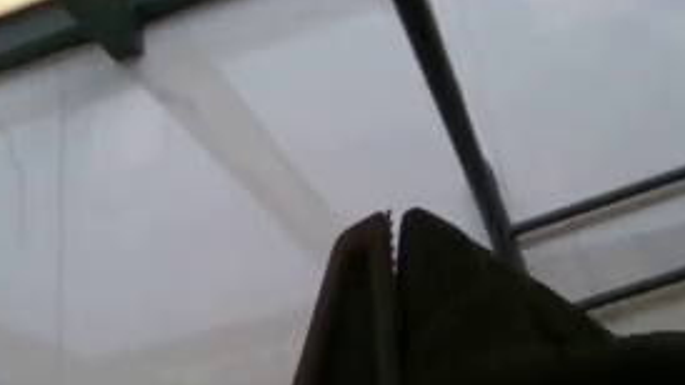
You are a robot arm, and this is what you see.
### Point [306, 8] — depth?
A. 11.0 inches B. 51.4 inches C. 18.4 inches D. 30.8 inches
B.

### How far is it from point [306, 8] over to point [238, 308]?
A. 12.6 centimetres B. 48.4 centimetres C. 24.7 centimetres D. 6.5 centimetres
B.

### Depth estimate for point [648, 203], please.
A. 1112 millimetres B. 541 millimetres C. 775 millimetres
A.

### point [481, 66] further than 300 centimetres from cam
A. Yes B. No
B.

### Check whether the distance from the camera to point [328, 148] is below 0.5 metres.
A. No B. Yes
A.

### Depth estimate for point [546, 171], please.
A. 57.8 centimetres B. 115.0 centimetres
B.

